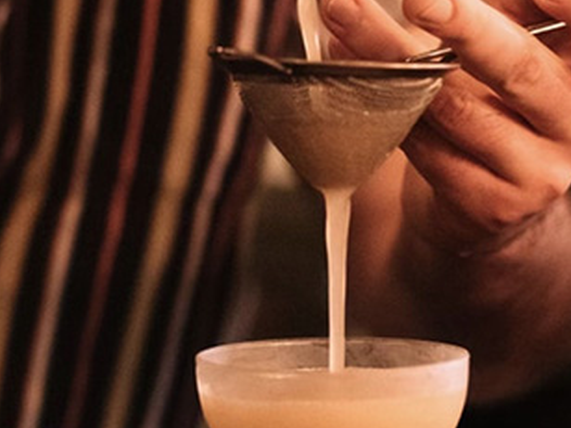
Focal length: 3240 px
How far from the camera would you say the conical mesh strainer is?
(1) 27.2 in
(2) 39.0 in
(2)
